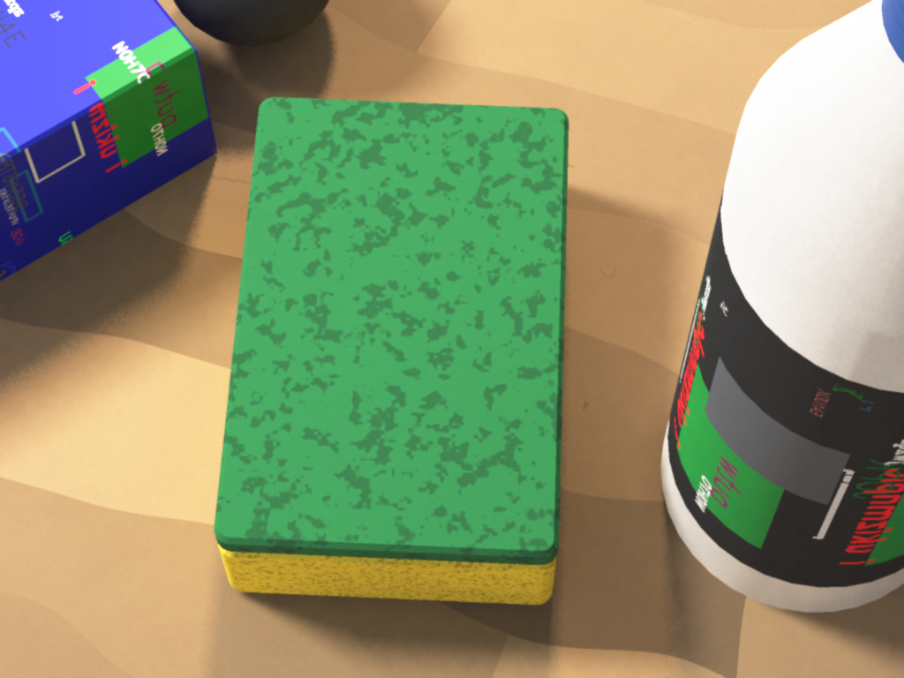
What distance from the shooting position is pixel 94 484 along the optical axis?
0.404m

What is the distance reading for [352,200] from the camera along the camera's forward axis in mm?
400

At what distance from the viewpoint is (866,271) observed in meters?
0.281

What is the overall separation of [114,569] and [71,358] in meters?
0.049

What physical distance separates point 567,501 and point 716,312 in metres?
0.088

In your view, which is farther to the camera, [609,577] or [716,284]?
[609,577]

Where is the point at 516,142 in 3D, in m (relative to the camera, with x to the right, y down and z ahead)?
(0.013, -0.040, 0.406)

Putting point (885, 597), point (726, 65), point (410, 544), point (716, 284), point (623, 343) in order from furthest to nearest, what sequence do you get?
point (726, 65) > point (623, 343) > point (885, 597) > point (410, 544) > point (716, 284)

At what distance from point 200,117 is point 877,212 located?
0.189 meters

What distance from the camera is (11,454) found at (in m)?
0.407

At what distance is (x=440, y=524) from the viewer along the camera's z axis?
0.369 meters

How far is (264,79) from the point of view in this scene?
449 millimetres

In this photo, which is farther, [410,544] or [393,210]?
[393,210]

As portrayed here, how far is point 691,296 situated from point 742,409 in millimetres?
94

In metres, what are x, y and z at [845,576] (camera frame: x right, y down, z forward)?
(0.074, 0.045, 0.373)

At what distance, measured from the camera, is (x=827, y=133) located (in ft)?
0.913

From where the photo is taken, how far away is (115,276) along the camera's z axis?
426mm

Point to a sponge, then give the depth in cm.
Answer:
(398, 354), 38.5 cm
